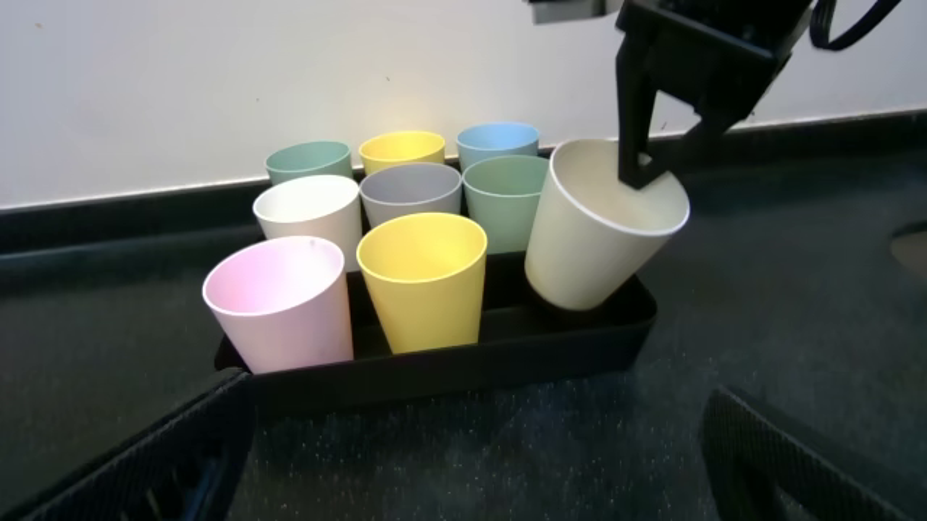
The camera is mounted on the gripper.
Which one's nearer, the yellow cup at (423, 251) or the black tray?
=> The black tray, I think.
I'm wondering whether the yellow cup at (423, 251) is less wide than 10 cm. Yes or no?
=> yes
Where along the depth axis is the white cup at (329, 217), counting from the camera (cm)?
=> It's roughly 32.7 cm from the lens.
